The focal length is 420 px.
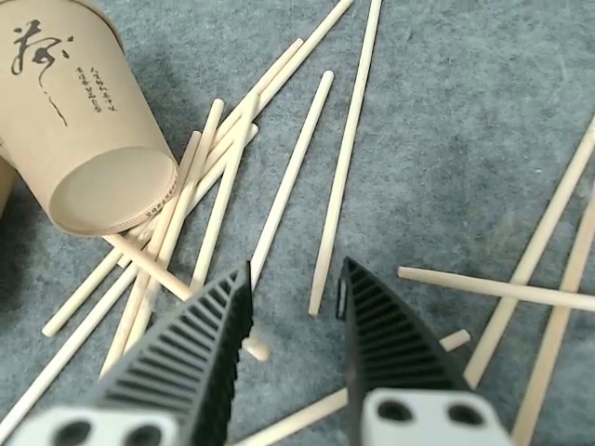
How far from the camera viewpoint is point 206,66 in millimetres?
236

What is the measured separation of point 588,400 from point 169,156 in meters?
0.184

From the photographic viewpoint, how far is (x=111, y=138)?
0.153m

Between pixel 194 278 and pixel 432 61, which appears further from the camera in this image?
pixel 432 61

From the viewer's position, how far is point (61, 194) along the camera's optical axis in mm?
153

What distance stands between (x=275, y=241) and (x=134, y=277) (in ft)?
0.215

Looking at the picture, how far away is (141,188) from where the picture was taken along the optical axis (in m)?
0.179

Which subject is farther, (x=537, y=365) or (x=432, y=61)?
(x=432, y=61)

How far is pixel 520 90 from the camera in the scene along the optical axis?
20.5 centimetres

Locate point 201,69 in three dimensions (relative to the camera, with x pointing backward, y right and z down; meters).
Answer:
(-0.235, -0.053, -0.087)

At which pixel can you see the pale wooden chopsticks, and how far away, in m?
[346,157], 0.199 m

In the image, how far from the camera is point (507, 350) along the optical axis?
0.530 ft

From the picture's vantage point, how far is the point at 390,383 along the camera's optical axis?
0.081m

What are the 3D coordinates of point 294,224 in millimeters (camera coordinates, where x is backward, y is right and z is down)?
(-193, -1, 0)

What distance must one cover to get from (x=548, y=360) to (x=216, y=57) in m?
0.217

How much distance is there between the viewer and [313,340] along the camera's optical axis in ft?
0.564

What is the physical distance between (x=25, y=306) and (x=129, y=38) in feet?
0.529

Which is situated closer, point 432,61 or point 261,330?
point 261,330
